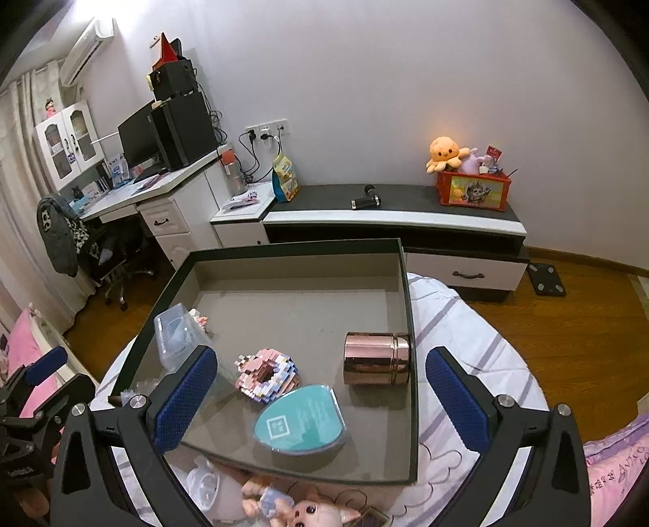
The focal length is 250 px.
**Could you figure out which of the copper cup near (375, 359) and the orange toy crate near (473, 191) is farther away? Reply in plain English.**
the orange toy crate

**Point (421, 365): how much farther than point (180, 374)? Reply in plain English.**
I'd say 13.0 centimeters.

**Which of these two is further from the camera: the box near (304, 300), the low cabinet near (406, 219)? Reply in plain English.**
the low cabinet

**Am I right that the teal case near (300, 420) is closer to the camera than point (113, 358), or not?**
Yes.

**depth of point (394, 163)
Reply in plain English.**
Approximately 111.7 centimeters.

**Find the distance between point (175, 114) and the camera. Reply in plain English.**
About 85.9 centimeters from the camera.

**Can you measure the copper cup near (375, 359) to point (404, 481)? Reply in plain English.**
Best guess: 9.7 centimeters.

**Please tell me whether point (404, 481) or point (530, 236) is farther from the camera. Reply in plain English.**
Point (530, 236) is deeper.

